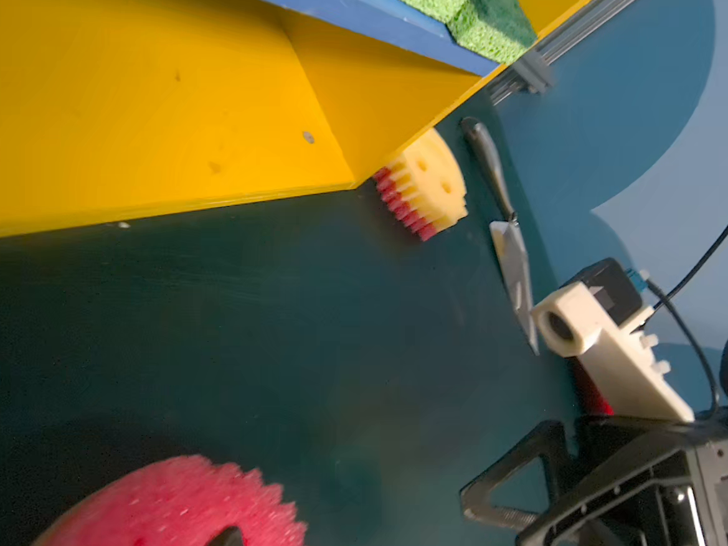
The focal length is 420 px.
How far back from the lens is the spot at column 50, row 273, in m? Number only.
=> 0.186
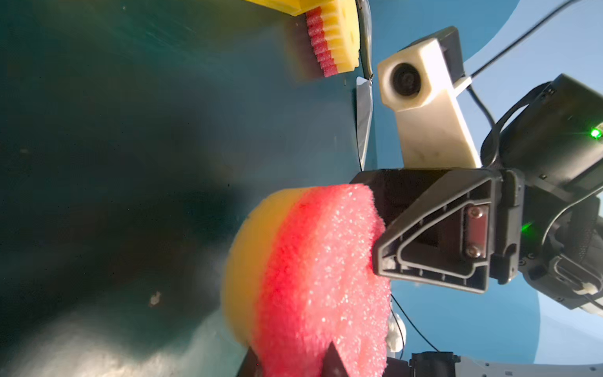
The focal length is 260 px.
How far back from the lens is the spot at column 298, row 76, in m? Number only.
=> 0.273
